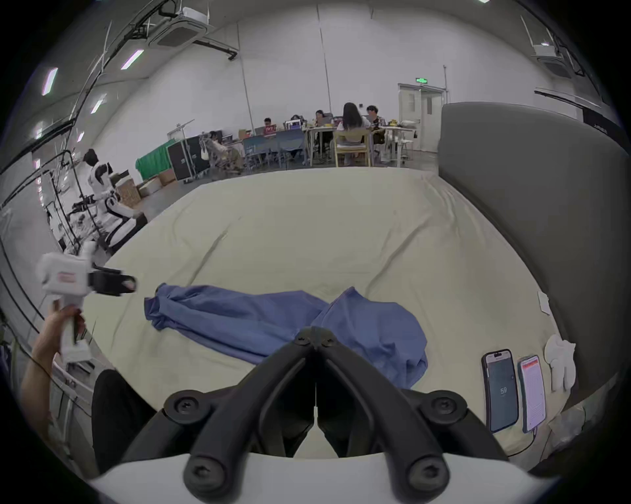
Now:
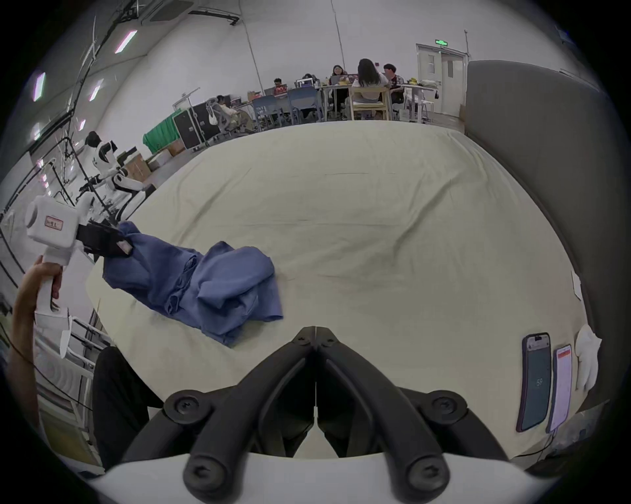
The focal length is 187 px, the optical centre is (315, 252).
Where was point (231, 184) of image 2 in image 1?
[225, 229]
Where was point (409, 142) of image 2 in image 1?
[385, 189]
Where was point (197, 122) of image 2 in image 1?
[189, 155]
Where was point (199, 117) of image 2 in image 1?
[192, 150]
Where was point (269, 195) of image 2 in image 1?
[261, 243]
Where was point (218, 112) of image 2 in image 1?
[210, 148]
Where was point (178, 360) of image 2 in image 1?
[183, 383]
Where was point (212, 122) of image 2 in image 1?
[204, 157]
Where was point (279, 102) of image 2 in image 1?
[268, 142]
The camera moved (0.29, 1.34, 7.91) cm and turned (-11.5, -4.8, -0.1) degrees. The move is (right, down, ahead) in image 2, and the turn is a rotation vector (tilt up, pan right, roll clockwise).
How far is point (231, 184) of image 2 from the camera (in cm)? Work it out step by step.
Match in image 1: (225, 229)
Lens distortion: too large to triangulate
Depth ≈ 61.1 cm
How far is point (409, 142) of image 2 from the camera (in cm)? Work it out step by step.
Match in image 1: (385, 189)
Lens distortion: too large to triangulate
Depth ≈ 65.1 cm
